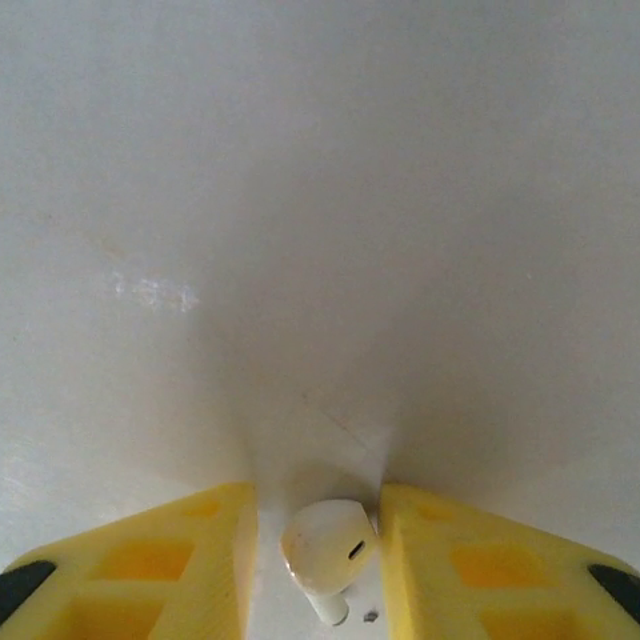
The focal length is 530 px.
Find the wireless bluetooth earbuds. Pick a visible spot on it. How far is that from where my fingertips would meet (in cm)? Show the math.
Where the fingertips would meet: pixel (318, 507), depth: about 9.4 cm
Wireless bluetooth earbuds: pixel (324, 547), depth: about 8.5 cm
Forward = object depth - fingertip depth = 8.5 - 9.4 = -0.9 cm
Right of the fingertips: about 0.1 cm
Down from the fingertips: about 0.4 cm
Straight-line distance = sqrt(forward^2 + right^2 + down^2) = sqrt((-0.9)^2 + 0.1^2 + 0.4^2) = 1.0 cm
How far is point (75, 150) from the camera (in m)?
0.070
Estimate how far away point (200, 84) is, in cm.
6.3
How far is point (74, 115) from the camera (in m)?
0.068
